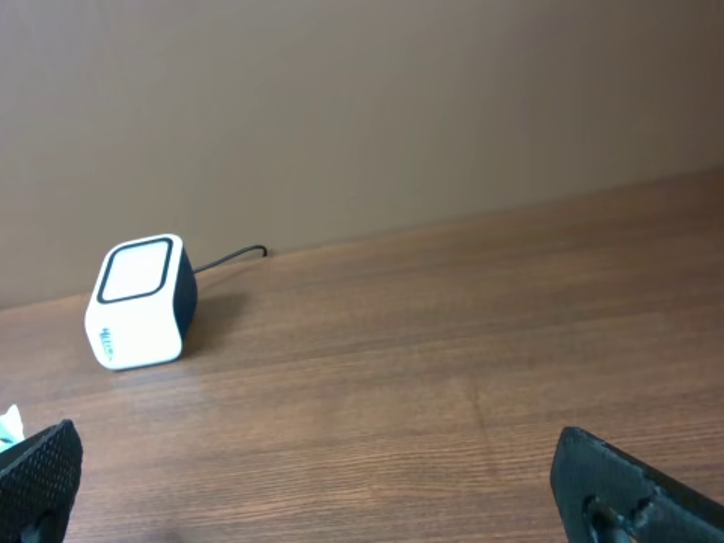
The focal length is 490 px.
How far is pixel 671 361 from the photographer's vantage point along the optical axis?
353mm

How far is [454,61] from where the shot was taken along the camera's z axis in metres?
0.535

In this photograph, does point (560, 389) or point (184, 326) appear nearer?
point (560, 389)

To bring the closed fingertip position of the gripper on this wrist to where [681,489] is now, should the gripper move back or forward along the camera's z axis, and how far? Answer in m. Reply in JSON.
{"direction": "back", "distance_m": 0.022}

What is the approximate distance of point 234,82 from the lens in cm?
53.0

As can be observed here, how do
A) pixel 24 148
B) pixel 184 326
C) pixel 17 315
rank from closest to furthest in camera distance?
1. pixel 184 326
2. pixel 24 148
3. pixel 17 315

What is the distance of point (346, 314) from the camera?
1.557ft

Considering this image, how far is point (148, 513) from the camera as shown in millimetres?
306

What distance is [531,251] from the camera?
0.518 m

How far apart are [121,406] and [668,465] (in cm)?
39.6

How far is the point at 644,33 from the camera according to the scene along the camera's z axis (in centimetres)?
53.6

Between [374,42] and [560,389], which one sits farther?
[374,42]

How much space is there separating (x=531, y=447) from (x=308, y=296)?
27.8 centimetres

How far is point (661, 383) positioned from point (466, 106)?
350 mm

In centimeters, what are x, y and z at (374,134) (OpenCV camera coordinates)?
(1.3, -15.7, 56.7)

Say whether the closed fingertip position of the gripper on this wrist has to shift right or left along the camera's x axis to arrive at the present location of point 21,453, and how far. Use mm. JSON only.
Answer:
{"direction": "left", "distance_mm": 45}

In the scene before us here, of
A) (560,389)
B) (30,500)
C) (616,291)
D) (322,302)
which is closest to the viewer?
(30,500)

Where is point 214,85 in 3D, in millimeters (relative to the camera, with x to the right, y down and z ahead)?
(-164, -207, 530)

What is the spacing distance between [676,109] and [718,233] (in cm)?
17.1

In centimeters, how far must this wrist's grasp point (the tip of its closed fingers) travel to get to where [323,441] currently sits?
25.8

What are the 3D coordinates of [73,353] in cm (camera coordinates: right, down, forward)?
(-31.2, 8.9, 50.0)

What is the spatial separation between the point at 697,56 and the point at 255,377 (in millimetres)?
566

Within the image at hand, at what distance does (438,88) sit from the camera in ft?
1.797

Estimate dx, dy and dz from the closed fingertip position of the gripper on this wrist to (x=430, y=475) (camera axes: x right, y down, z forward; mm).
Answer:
(50, 89, 207)

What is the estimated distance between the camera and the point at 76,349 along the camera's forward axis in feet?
1.658

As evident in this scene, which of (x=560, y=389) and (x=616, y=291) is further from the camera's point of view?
(x=616, y=291)

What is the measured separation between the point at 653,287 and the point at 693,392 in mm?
127
